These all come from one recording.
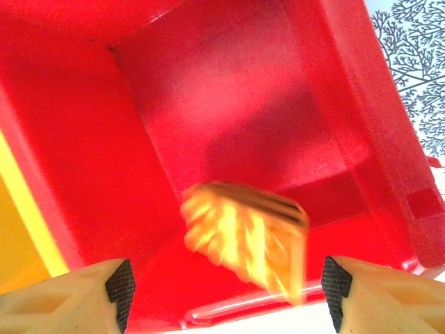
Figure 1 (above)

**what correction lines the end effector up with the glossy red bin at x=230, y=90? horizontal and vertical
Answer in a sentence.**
The alignment correction needed for the glossy red bin at x=230, y=90 in the gripper's frame is 0.002 m to the right and 0.046 m up.

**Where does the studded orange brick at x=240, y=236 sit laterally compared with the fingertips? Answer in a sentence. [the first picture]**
To be in line with the studded orange brick at x=240, y=236, the fingertips should slide 0.005 m to the right.

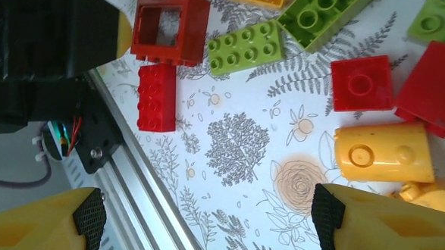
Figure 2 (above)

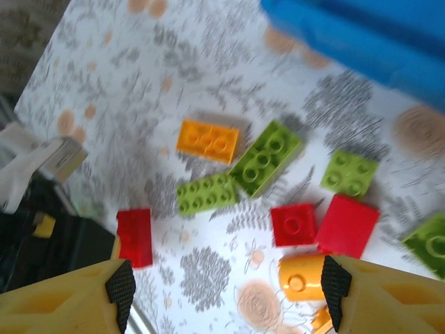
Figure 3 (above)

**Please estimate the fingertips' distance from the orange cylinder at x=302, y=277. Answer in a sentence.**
The distance from the fingertips to the orange cylinder at x=302, y=277 is 0.127 m.

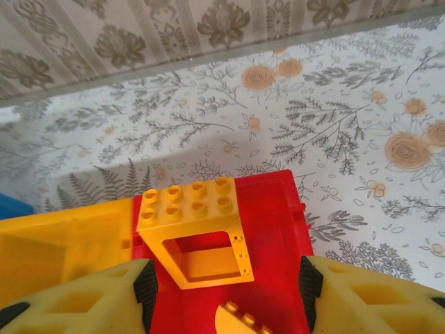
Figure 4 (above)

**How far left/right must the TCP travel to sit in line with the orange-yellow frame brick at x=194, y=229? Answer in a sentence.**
To be in line with the orange-yellow frame brick at x=194, y=229, the fingertips should slide 0.019 m to the left.

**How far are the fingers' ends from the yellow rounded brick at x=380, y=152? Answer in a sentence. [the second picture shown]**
The yellow rounded brick at x=380, y=152 lies roughly 0.118 m from the fingertips.

